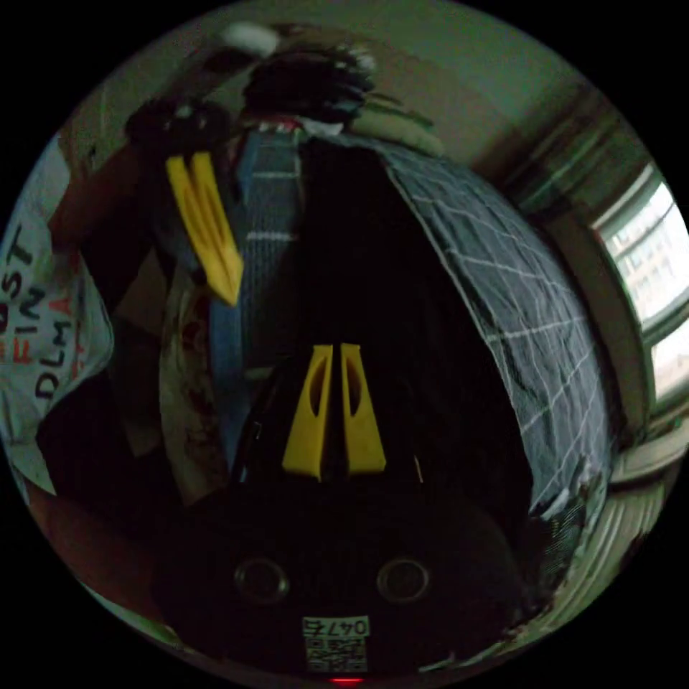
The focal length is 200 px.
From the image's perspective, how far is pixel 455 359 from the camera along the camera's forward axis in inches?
11.70

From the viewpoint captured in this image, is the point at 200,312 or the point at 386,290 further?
the point at 386,290

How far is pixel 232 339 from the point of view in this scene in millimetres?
209

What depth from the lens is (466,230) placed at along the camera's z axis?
1.556 feet

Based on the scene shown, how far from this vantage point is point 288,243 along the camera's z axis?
0.279 metres

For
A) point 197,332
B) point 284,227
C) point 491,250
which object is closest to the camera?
point 197,332

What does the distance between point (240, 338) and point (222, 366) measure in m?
0.038

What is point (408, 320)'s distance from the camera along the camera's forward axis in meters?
0.294

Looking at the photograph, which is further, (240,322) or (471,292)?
(471,292)

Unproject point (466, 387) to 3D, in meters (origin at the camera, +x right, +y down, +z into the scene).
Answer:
(0.189, 0.061, 0.285)

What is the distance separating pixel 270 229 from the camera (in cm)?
27.9

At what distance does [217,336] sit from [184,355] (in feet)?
0.180

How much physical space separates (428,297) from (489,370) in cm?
16.1

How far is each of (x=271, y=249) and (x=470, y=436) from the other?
0.413 metres

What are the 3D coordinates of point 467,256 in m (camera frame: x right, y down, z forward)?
(0.299, -0.230, 0.420)

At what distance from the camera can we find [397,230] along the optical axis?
355 mm

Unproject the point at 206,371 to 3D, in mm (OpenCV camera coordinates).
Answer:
(-164, 26, 201)

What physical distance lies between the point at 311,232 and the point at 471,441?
414 millimetres

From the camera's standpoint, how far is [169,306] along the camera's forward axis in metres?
0.205

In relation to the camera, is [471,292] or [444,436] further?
[471,292]

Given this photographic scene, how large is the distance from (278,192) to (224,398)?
379 mm

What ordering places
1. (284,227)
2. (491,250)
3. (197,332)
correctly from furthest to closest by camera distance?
(491,250) > (284,227) > (197,332)

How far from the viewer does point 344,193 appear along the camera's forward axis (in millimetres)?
355
